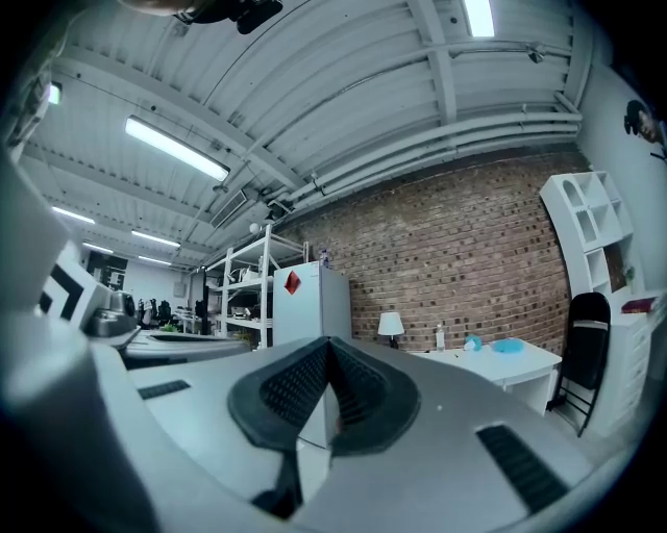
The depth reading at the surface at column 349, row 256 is 1.69 meters.
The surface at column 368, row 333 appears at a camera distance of 1.40 meters.
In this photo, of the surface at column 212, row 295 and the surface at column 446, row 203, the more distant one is the surface at column 212, row 295.
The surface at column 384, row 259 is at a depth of 1.48 meters.
